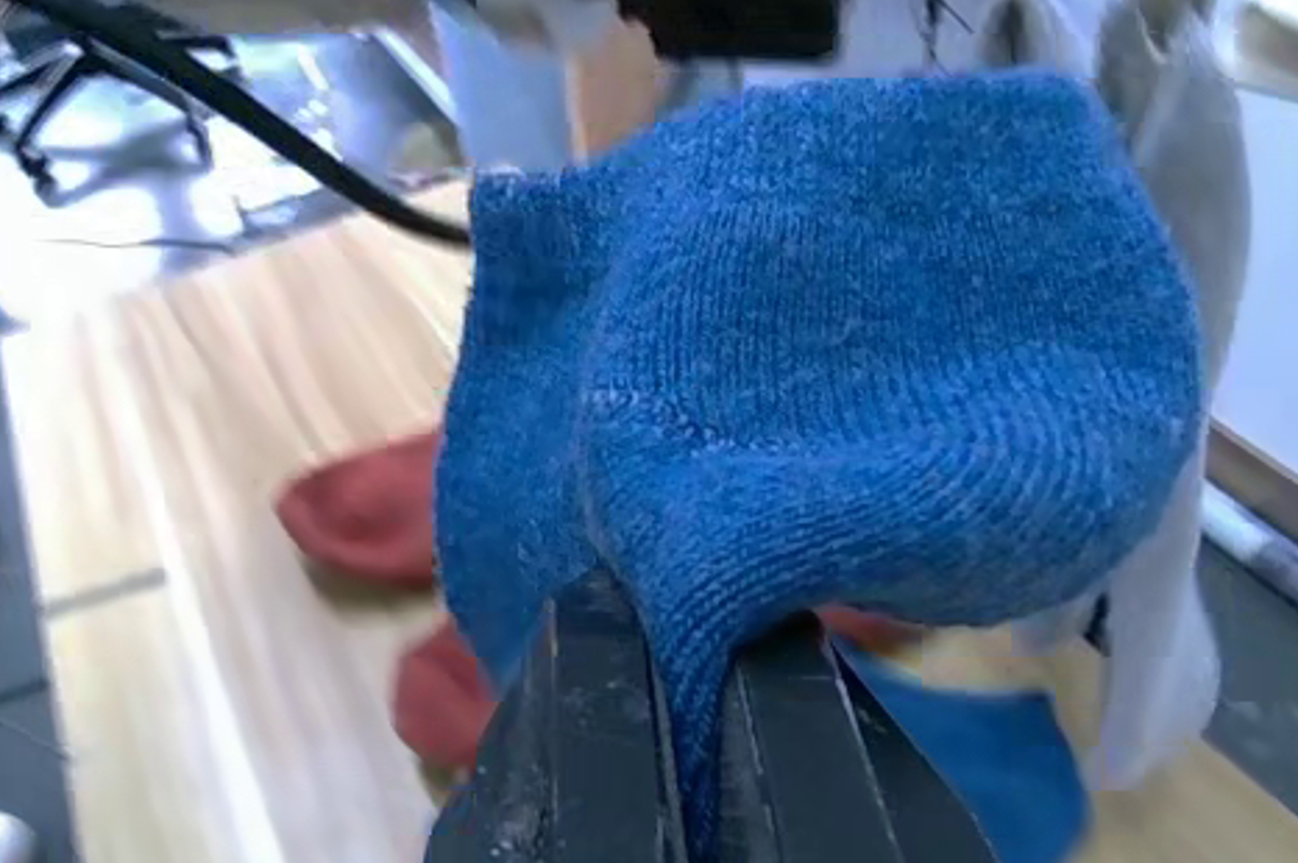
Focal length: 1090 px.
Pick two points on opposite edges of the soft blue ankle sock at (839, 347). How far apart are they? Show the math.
Real size ~ 9.0 cm
Endpoints: (448, 610), (1124, 156)
Size in the image = sqrt((1124 - 448)**2 + (610 - 156)**2) = 814 px
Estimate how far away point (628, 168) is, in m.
0.11
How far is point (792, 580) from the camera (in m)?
0.08
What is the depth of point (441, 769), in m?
0.33
